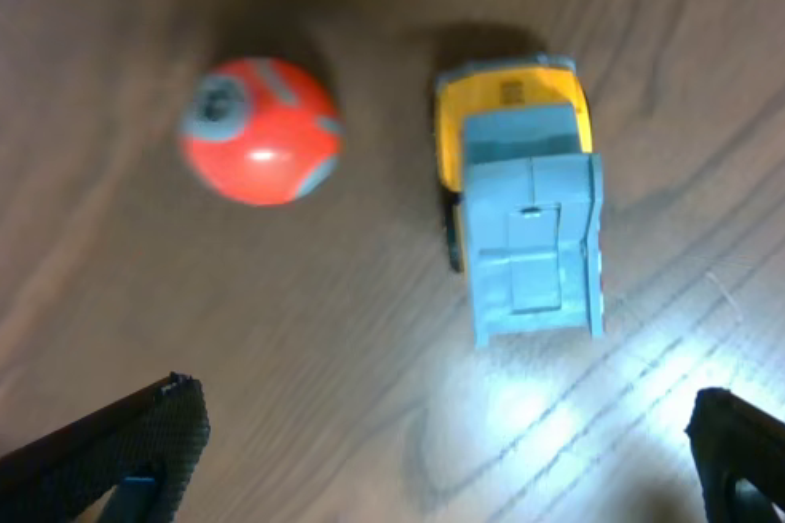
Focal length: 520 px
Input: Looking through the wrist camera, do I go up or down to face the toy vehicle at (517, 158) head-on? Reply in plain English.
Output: The gripper, to aim squarely at the toy vehicle at (517, 158), must move in the image up.
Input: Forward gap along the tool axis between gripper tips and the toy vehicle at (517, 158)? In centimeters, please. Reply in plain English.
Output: To be level with the toy vehicle at (517, 158), the gripper must still advance 9 centimetres.
